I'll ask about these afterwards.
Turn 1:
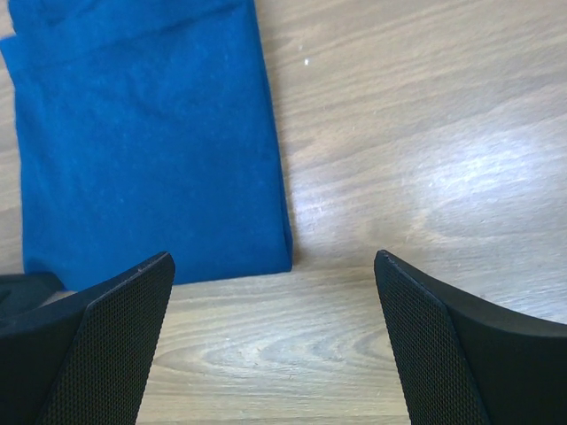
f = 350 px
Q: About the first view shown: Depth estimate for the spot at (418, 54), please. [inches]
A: 8.3
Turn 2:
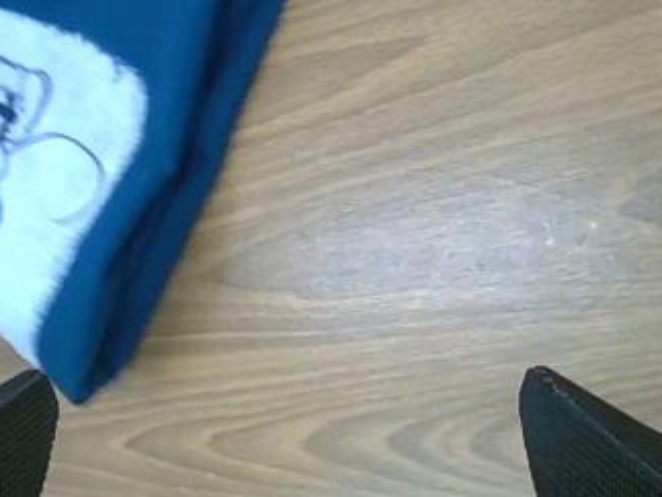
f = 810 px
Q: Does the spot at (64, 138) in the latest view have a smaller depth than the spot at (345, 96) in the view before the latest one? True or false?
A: false
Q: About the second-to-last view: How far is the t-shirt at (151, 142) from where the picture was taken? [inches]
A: 9.8
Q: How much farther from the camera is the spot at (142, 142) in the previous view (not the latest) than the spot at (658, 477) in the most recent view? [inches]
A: 6.2
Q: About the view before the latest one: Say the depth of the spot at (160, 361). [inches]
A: 10.3
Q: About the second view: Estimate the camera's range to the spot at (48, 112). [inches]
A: 13.0
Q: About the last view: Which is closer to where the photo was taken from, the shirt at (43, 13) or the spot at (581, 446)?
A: spot at (581, 446)
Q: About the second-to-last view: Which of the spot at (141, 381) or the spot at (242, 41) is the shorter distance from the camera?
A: spot at (141, 381)
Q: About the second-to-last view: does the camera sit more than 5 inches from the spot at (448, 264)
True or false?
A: true
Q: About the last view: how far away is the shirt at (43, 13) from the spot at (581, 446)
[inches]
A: 11.7
